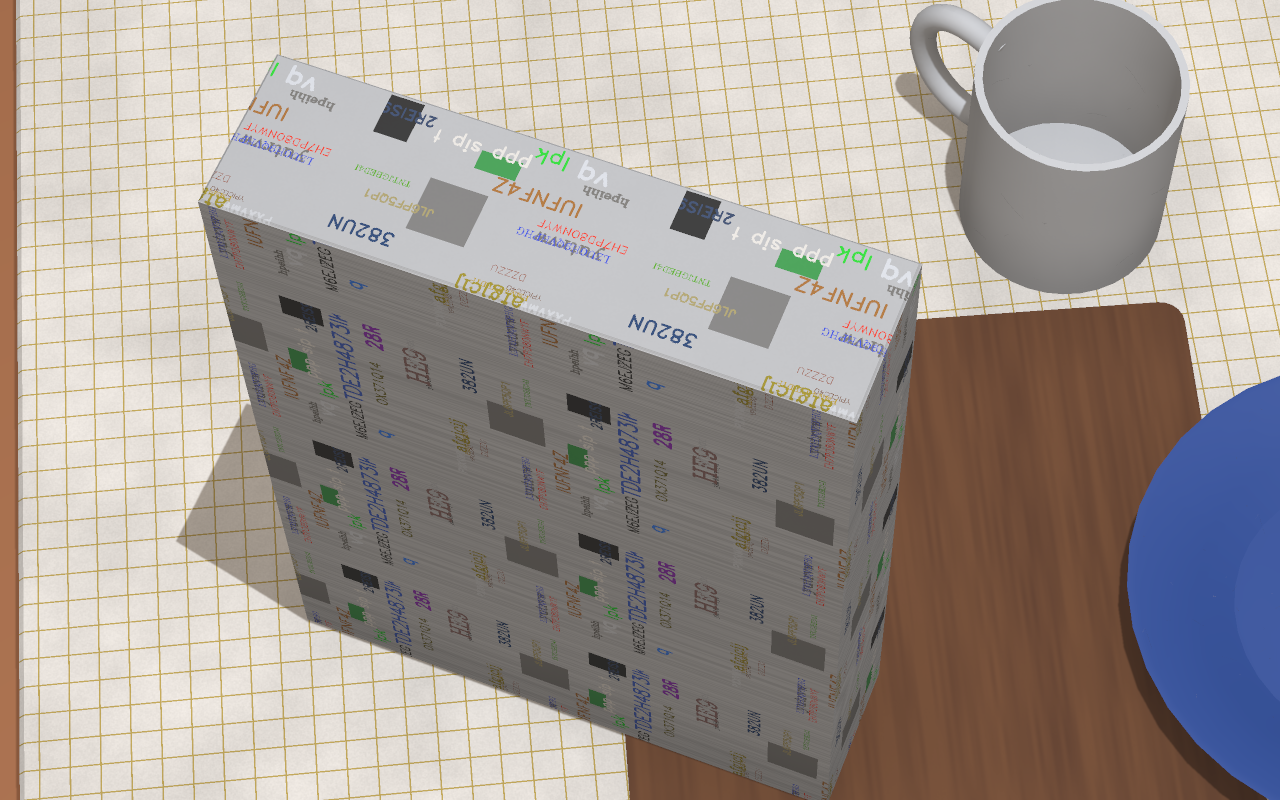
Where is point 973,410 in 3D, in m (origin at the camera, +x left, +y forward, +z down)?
(-0.121, 1.200, 0.004)

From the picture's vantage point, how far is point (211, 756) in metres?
1.144

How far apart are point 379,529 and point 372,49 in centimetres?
27.8

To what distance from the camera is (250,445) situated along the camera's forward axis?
1.201m

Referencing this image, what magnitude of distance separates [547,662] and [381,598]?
0.200 ft

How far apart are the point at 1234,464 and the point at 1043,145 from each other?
154 mm

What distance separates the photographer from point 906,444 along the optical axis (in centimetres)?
119.4

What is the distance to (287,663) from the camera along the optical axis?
1160 mm

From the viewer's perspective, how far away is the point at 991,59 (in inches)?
46.76

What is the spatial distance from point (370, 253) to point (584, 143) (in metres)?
0.360

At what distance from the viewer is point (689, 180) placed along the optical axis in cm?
125.1

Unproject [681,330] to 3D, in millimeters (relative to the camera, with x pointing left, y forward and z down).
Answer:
(-11, 896, -19)

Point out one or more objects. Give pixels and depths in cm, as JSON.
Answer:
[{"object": "mug", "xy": [1068, 112], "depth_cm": 124.9}]

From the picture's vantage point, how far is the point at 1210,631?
114.7cm

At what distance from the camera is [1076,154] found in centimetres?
124.9

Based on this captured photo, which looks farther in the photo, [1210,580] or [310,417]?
[1210,580]

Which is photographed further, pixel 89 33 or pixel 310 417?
pixel 89 33
